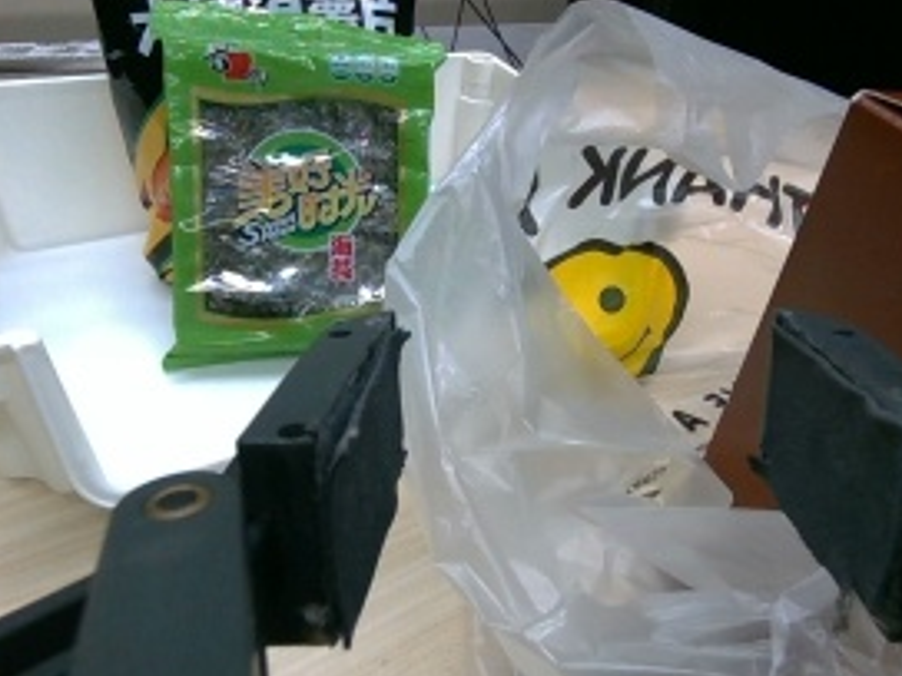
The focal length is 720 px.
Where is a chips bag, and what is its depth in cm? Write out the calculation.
Position in the image: (300, 91)
Edge pixels: (173, 183), (425, 174)
Apparent size = √((425 − 173)² + (183 − 174)²) = 252 px
True size ≈ 10.0 cm
Distance = focal length × true size ÷ apparent size = 720 × 10.0 ÷ 252 = 28.6 cm
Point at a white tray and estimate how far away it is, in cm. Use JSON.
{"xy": [28, 303], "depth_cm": 32.1}
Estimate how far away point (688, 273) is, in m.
0.331
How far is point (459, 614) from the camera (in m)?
0.236
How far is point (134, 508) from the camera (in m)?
0.067
